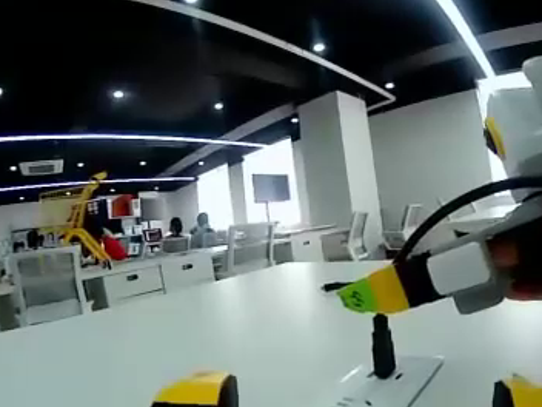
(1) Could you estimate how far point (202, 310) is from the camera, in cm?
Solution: Estimated at 51.5 cm.
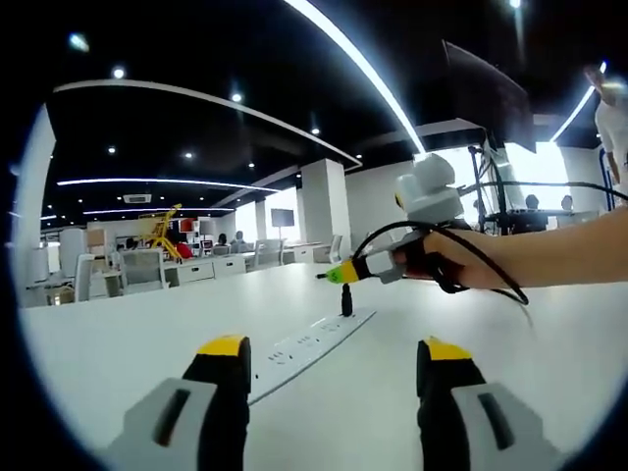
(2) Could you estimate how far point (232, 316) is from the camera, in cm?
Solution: Estimated at 30.8 cm.
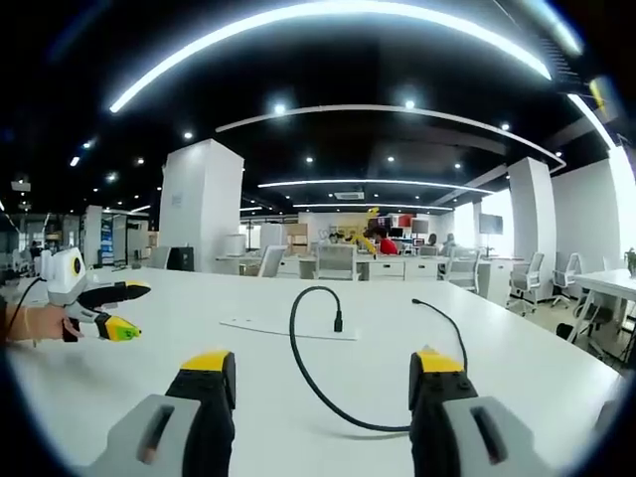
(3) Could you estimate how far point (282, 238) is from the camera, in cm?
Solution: Estimated at 255.0 cm.
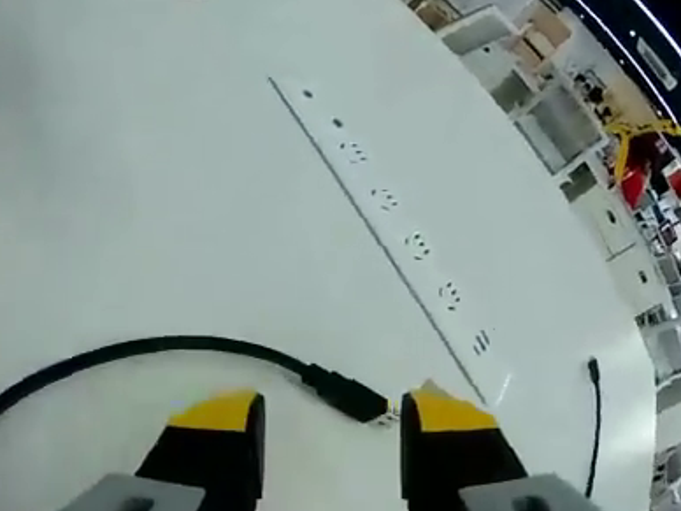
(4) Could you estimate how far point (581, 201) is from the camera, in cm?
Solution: Estimated at 174.3 cm.
